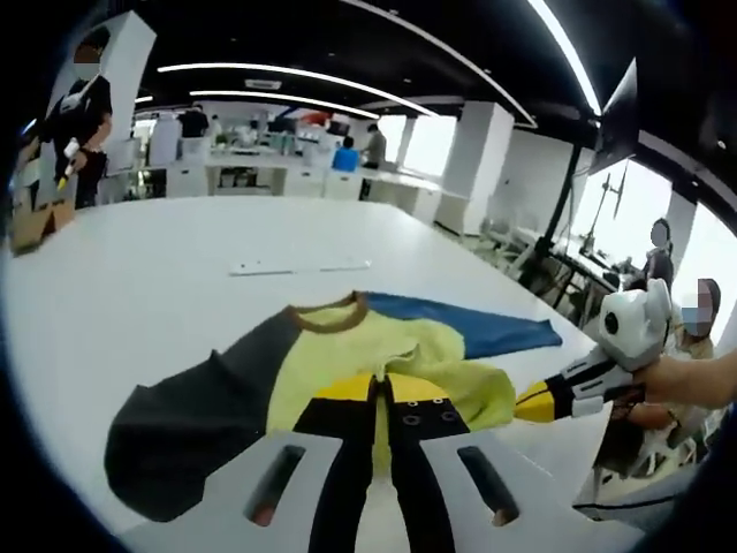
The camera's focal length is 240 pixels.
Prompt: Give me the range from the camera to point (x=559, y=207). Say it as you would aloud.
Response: Sixty-eight centimetres

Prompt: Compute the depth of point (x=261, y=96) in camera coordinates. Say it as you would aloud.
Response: Four hundred twenty-four centimetres

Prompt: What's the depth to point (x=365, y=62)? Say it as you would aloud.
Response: Two hundred ninety-nine centimetres

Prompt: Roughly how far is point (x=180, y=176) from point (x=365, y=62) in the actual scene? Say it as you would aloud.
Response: Three hundred forty-six centimetres

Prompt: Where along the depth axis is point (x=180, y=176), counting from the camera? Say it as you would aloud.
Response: One hundred forty-seven centimetres

